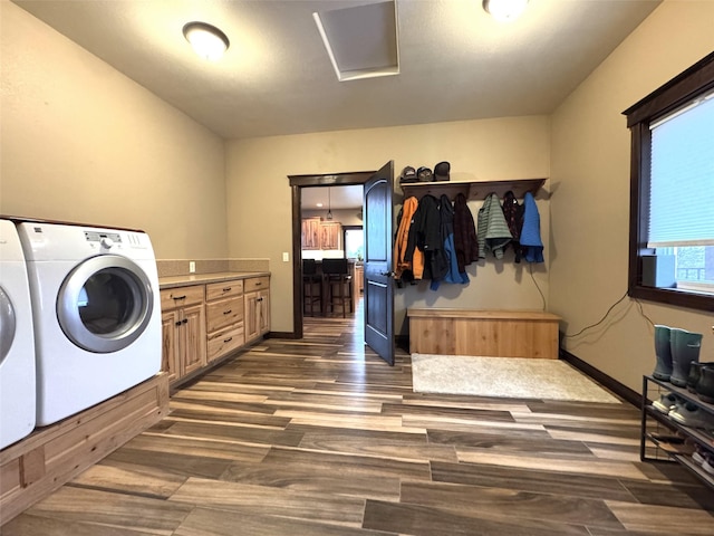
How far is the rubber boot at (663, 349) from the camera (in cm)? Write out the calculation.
Opposite edges: (663, 325), (662, 381)
Actual size: about 25.7 cm
Apparent size = sqrt((663 - 662)^2 + (381 - 325)^2) = 56 px
Focal length: about 280 px
Distance from the camera = focal length * actual size / apparent size = 280 * 25.7 / 56 = 128.5 cm
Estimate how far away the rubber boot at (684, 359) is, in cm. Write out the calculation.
Opposite edges: (686, 330), (678, 386)
Actual size: about 24.3 cm
Apparent size = sqrt((686 - 678)^2 + (386 - 330)^2) = 57 px
Distance from the camera = focal length * actual size / apparent size = 280 * 24.3 / 57 = 119.4 cm
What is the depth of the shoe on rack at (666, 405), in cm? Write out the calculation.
Opposite edges: (672, 394), (658, 411)
Actual size: about 10.4 cm
Apparent size = sqrt((672 - 658)^2 + (411 - 394)^2) = 22 px
Distance from the camera = focal length * actual size / apparent size = 280 * 10.4 / 22 = 132.4 cm
